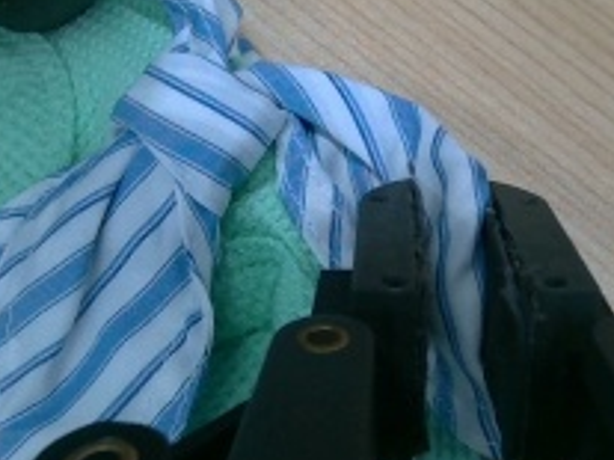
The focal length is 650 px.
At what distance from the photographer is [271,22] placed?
0.418 ft

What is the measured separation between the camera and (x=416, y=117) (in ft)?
0.292

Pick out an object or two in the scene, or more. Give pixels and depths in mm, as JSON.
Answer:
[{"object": "cloth", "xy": [123, 227], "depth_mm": 104}]

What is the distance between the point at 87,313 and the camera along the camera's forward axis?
0.098 metres

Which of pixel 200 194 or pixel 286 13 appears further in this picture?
pixel 286 13

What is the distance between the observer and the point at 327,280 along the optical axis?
3.17 inches

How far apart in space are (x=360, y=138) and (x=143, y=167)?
0.035m

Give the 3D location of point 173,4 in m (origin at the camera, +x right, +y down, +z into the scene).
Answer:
(-0.023, -0.040, 0.115)

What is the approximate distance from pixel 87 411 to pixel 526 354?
53 millimetres

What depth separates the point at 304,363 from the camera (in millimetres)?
64

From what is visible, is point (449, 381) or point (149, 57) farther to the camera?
point (149, 57)

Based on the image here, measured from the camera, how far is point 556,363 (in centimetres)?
6.8

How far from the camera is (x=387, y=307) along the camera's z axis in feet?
0.229

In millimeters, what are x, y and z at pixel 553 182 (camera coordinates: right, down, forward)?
(44, -8, 111)

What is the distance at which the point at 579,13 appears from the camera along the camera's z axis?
11.7 cm

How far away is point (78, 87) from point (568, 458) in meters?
0.103

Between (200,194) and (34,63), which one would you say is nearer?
(200,194)
